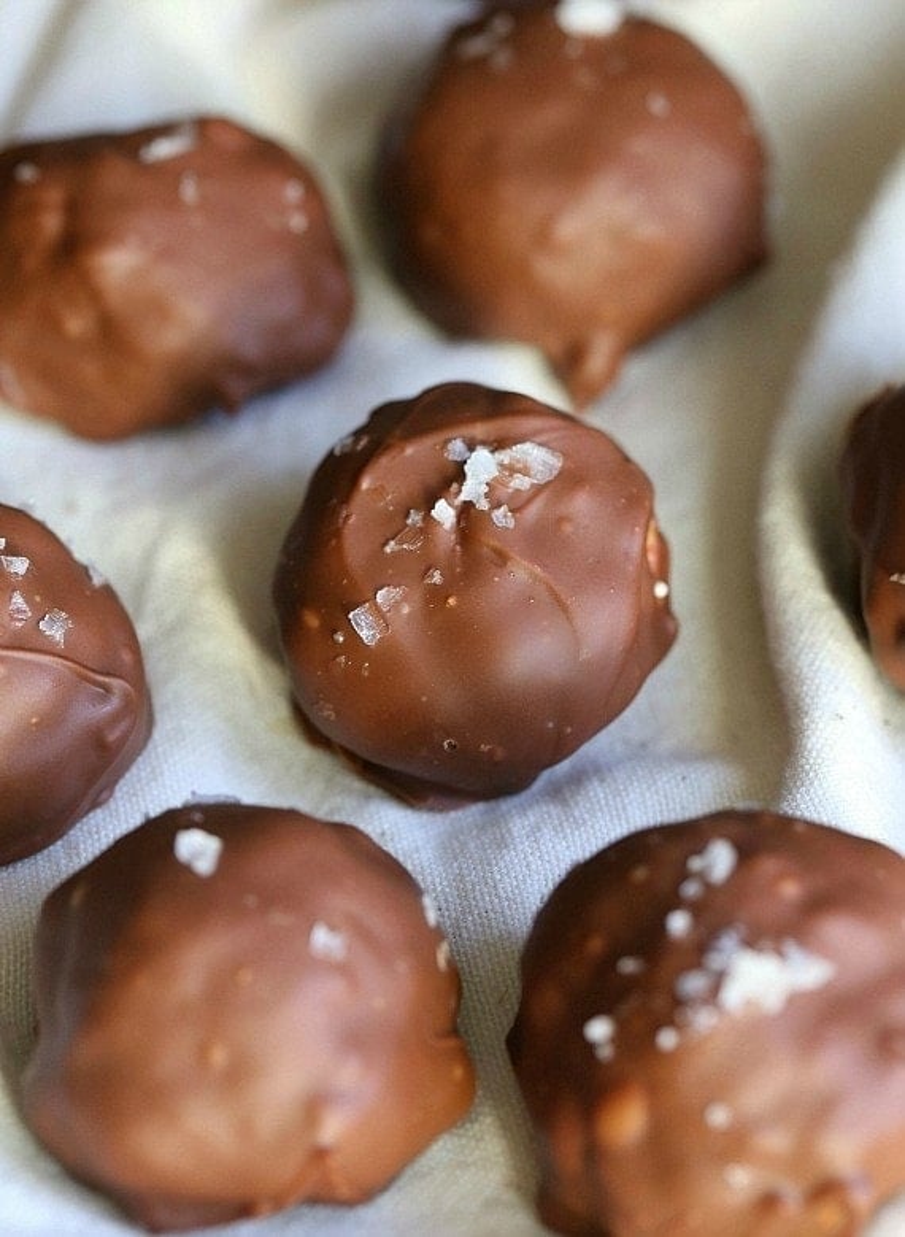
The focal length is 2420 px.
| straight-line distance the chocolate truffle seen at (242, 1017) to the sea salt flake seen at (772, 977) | 4 cm. |
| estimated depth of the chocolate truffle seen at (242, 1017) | 19 cm. |
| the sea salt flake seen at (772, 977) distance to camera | 19 cm. |
